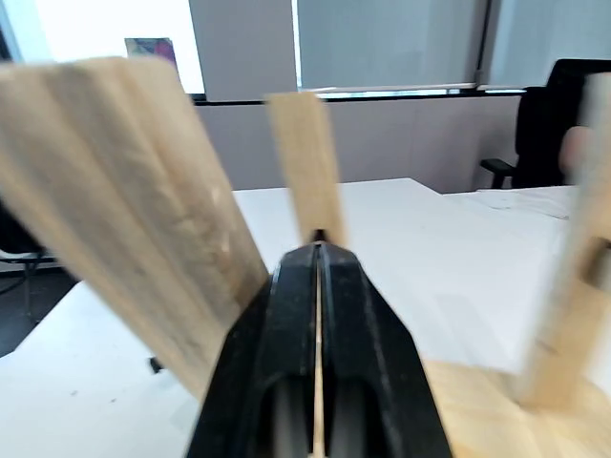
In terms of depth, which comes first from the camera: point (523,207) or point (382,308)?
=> point (382,308)
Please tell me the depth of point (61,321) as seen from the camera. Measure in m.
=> 0.339 metres
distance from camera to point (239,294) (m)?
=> 0.080 metres
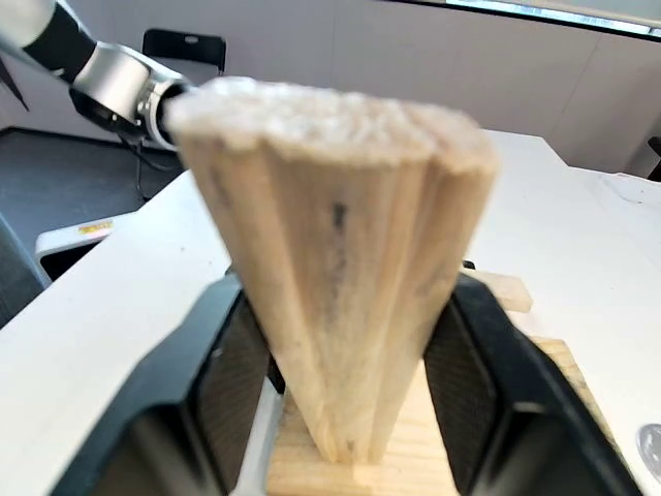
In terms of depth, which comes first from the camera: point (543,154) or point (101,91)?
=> point (101,91)
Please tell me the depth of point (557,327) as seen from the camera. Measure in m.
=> 0.304 metres
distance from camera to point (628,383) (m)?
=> 0.261 metres
